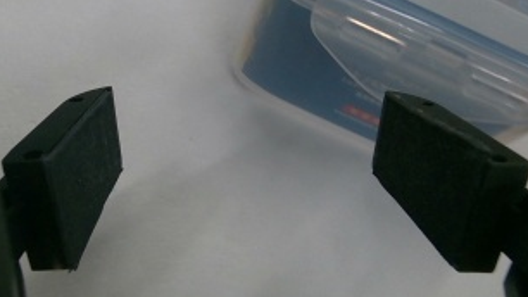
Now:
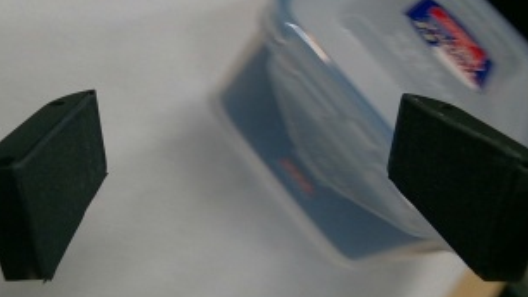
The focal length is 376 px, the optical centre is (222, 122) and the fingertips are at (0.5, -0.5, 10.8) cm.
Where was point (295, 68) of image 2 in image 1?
[341, 13]
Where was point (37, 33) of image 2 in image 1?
[41, 43]
